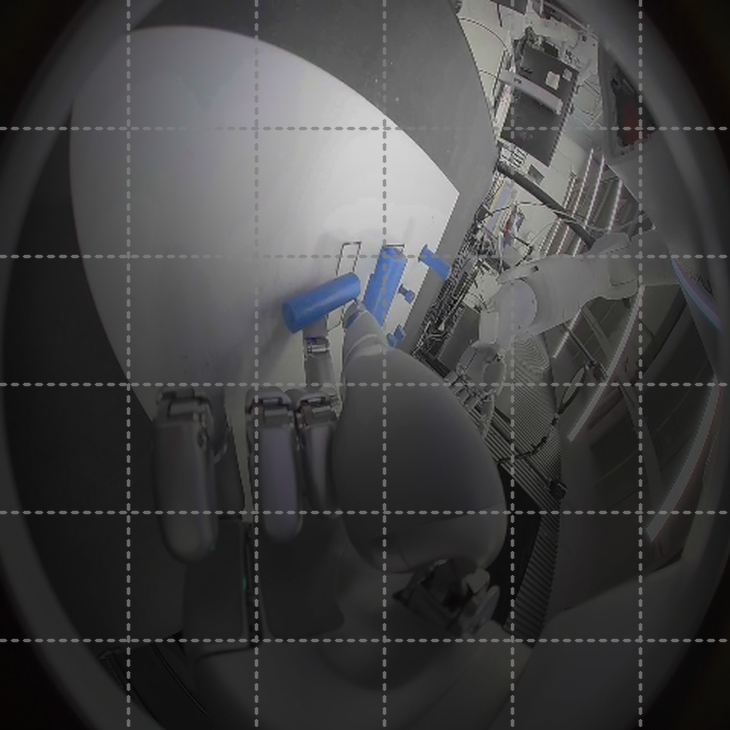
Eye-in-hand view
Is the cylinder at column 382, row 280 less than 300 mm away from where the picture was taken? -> Yep
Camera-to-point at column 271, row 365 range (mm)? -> 135 mm, roughly.
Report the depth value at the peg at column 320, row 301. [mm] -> The peg at column 320, row 301 sits about 119 mm away.
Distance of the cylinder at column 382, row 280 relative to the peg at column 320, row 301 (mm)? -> 67 mm
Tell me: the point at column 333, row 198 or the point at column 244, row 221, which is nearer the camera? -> The point at column 244, row 221 is closest.
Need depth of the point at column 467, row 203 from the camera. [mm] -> Around 347 mm.
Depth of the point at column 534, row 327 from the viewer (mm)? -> Approximately 305 mm.
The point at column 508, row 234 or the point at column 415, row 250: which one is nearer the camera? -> I'd say the point at column 415, row 250.
